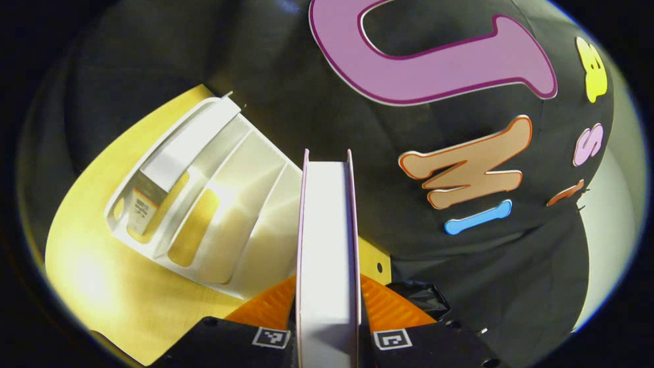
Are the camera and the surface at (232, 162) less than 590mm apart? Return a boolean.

True

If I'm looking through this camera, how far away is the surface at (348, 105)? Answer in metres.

0.36m.

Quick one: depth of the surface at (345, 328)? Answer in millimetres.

82mm.

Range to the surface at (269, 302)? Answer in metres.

0.09m.

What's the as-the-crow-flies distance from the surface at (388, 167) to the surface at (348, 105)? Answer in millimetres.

196mm.

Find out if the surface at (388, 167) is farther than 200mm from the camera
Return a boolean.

True

